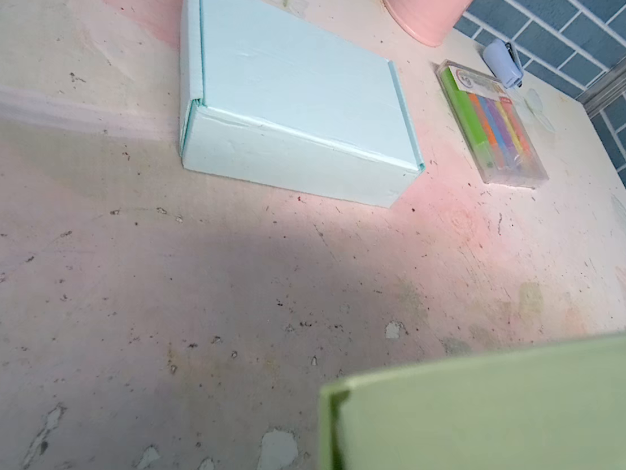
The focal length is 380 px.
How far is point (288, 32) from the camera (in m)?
0.25
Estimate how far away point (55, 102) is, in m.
0.20
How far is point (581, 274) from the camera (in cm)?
41.7
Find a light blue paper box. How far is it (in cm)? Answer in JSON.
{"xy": [295, 119], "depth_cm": 21.7}
